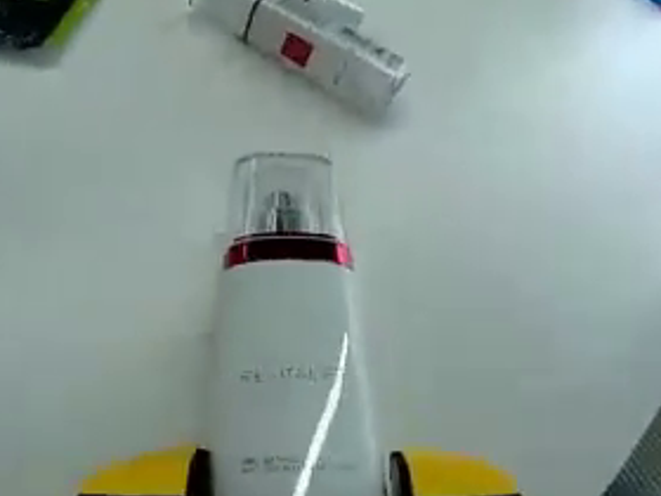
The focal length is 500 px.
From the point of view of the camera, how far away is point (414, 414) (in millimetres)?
175

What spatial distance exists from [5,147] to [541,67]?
0.386 meters

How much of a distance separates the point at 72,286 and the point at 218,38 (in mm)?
157

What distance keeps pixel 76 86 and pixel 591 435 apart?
285mm

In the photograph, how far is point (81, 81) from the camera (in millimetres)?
198

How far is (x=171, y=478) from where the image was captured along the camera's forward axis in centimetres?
9.0

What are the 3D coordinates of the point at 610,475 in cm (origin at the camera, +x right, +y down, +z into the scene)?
(13.2, 10.7, 18.9)

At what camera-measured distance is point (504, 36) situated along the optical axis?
1.232 feet

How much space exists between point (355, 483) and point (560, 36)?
490 millimetres

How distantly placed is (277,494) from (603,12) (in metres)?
0.748

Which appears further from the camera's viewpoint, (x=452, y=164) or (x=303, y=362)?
(x=452, y=164)

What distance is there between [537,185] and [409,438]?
0.175 m

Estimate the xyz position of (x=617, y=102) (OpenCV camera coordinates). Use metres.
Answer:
(0.276, -0.134, 0.406)

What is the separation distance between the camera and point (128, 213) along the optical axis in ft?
0.575

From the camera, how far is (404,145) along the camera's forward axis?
0.249 meters

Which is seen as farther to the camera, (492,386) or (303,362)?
(492,386)

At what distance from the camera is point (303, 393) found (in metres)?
0.102

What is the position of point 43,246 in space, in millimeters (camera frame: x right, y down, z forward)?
(-101, 1, 156)

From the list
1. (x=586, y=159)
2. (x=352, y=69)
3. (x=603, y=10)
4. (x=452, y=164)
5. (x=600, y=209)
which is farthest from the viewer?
(x=603, y=10)

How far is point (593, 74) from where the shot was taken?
0.419 m

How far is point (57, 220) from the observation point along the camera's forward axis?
16.3 cm

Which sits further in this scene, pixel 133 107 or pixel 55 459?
pixel 133 107

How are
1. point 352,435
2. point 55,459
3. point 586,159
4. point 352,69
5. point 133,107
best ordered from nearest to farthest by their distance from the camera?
point 352,435, point 55,459, point 133,107, point 352,69, point 586,159
